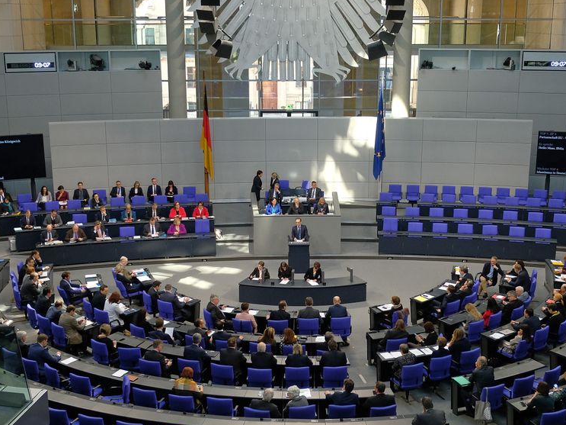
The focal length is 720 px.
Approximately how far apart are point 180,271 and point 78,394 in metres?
7.59

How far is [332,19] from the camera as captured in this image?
20.6 metres

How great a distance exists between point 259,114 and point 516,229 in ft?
33.2

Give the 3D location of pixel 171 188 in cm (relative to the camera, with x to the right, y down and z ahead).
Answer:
(-324, -68, 2089)

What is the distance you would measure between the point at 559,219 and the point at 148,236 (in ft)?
36.5

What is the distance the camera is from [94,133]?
2174 centimetres

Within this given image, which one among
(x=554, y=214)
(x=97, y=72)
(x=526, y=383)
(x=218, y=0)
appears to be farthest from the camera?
(x=97, y=72)

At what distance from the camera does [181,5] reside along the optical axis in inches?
876

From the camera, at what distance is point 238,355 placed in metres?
11.3

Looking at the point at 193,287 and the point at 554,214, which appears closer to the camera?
the point at 193,287

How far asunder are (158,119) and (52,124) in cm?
315

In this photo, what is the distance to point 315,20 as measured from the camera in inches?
806

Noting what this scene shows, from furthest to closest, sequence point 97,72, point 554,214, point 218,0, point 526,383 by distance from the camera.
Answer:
point 97,72 > point 554,214 > point 218,0 > point 526,383

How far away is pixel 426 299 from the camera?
47.0 ft

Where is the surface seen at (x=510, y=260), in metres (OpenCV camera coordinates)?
(5.88, 1.24, 18.56)

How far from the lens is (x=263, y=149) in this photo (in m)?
22.6

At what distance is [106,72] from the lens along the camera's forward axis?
2358cm

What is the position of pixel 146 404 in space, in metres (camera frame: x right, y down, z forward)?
(-1.95, 2.74, 10.32)

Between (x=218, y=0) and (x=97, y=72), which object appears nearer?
(x=218, y=0)

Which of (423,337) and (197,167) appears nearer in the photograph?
(423,337)

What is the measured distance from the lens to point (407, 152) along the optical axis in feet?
74.3

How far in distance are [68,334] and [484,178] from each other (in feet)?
46.9

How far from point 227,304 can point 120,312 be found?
8.14ft
